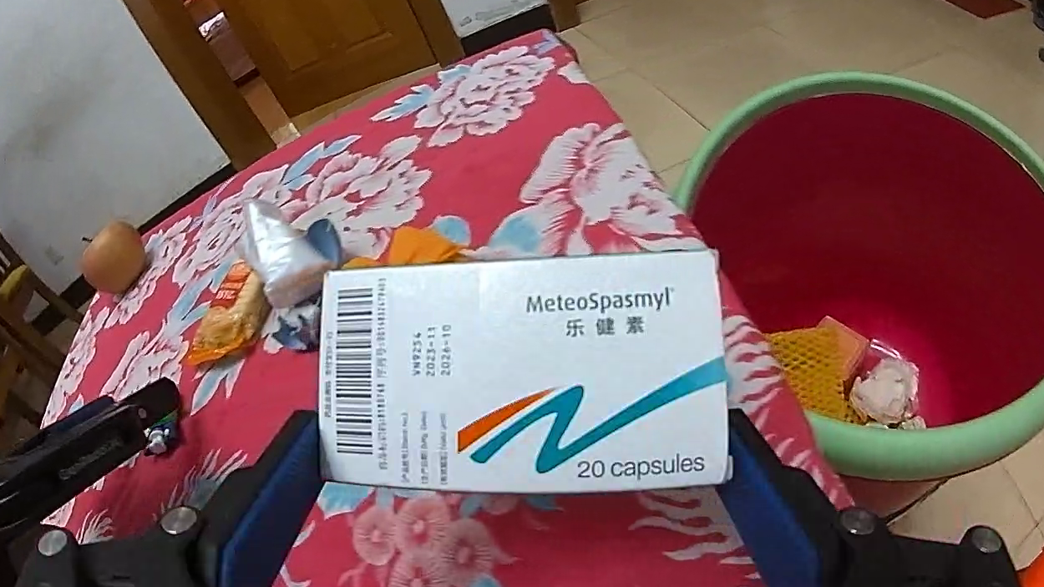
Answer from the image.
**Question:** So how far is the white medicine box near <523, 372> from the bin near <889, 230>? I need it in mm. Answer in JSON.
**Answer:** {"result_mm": 352}

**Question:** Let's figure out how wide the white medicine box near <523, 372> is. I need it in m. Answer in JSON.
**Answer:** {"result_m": 0.046}

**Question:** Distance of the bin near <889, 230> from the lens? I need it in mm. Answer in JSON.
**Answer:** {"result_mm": 308}

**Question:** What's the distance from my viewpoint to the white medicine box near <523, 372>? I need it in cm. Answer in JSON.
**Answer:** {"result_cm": 9.8}

